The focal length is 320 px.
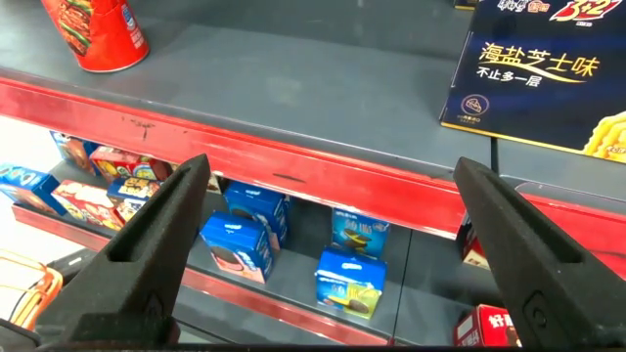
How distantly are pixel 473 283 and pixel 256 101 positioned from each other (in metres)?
0.545

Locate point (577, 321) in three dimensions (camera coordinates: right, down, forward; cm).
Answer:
(5.5, 3.0, 6.5)

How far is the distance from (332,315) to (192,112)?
449mm

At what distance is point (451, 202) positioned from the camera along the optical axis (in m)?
0.210

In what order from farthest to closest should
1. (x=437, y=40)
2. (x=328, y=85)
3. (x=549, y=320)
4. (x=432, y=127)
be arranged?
(x=437, y=40)
(x=328, y=85)
(x=432, y=127)
(x=549, y=320)

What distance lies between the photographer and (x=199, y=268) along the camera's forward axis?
0.640 m

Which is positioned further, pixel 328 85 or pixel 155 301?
pixel 328 85

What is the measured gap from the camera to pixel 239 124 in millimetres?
252

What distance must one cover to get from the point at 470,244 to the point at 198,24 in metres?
0.584

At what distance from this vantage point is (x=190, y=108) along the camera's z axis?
10.45 inches

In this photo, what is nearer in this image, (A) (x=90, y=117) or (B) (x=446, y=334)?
(A) (x=90, y=117)

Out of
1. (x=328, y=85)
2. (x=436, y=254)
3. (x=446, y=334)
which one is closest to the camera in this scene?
(x=328, y=85)

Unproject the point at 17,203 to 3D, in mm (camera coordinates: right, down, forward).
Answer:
(-670, 65, 719)

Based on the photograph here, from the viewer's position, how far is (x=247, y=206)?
55.8 centimetres

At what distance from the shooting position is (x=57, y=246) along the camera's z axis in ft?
3.353

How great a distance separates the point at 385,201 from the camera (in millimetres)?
229

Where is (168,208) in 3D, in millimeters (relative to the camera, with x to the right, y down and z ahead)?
(-40, 9, 90)

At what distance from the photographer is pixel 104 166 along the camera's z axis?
0.716m

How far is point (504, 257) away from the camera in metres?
0.091

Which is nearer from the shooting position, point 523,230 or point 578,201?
point 523,230

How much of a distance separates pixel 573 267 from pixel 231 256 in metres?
0.551

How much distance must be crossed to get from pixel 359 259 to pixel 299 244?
0.205 meters

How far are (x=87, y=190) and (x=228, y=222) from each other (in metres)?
0.325
